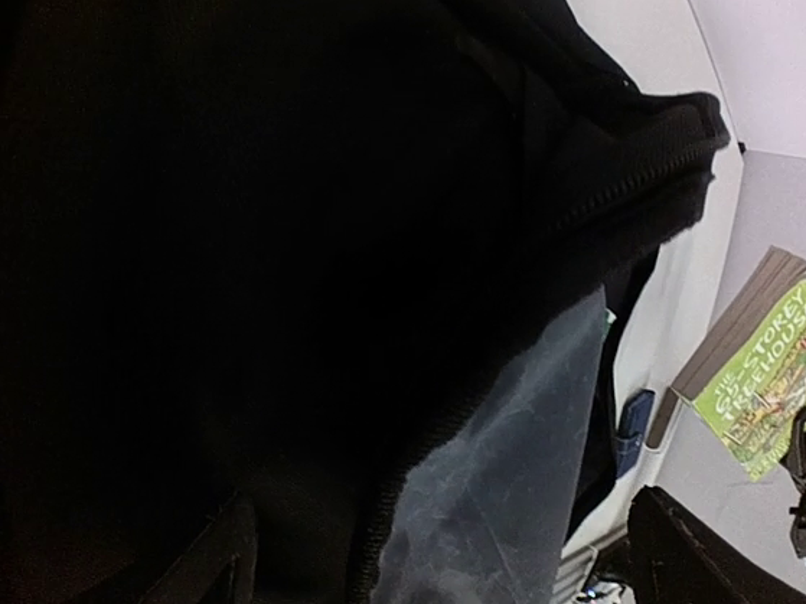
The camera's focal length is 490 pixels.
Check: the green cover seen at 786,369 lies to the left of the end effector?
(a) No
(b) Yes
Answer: a
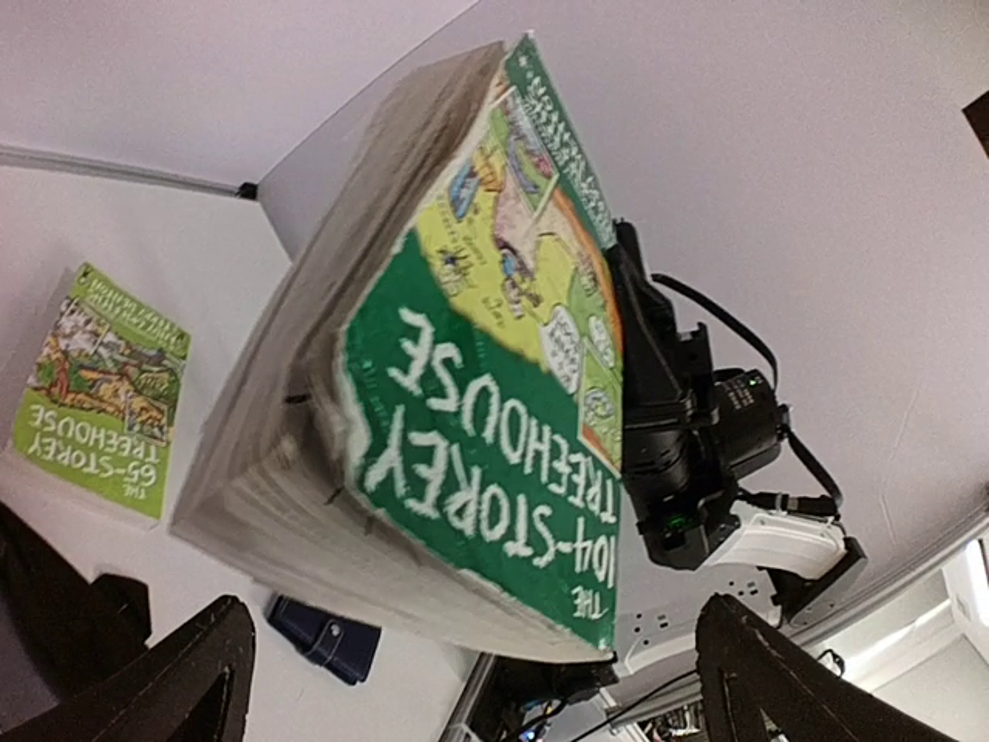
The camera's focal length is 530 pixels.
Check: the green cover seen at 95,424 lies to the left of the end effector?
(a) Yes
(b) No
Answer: a
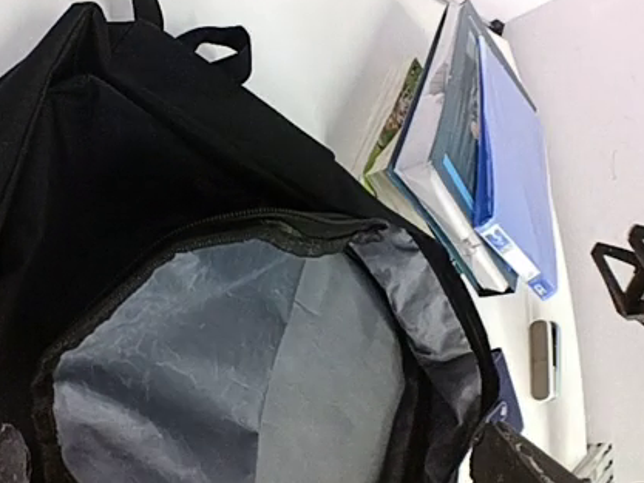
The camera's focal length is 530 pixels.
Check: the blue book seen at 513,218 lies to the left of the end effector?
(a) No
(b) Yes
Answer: a
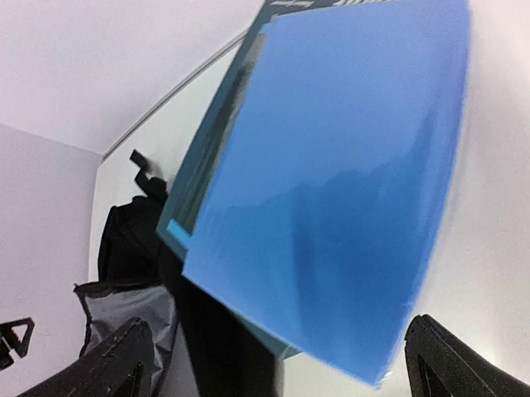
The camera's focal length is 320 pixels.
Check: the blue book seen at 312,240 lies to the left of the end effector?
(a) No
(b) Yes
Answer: a
